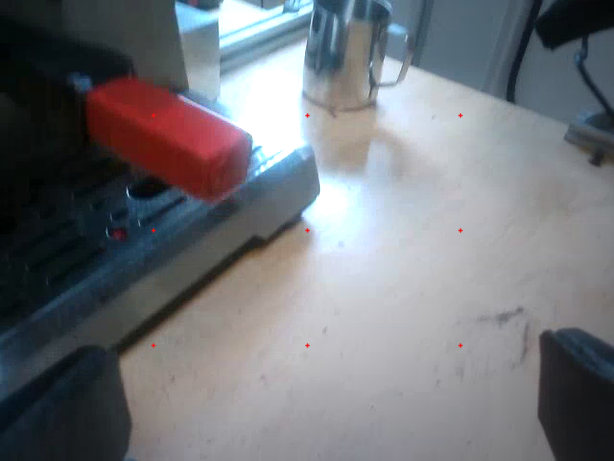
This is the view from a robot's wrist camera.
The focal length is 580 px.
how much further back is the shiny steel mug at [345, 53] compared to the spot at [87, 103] 0.37 m
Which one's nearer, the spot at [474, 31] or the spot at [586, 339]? The spot at [586, 339]
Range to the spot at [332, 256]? 0.41 m
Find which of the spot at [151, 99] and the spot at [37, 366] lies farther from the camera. The spot at [37, 366]
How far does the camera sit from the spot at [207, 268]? 0.35 m
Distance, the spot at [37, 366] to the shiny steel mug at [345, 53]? 0.39 m
